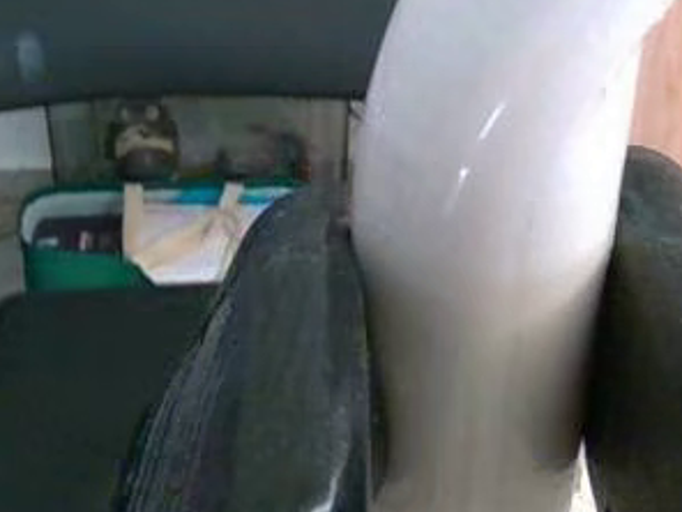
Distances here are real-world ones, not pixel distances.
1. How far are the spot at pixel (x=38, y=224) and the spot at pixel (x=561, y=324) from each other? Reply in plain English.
I get 1113 millimeters.
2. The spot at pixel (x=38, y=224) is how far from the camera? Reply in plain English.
I'd say 1118 millimeters.
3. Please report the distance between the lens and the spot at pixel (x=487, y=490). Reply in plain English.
That's 86 millimeters.
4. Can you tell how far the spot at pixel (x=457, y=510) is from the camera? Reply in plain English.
Around 88 millimeters.
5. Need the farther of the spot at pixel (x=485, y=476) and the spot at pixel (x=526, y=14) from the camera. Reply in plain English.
The spot at pixel (x=485, y=476), it's more distant.
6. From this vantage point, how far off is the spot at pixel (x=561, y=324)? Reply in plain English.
Approximately 74 millimeters.
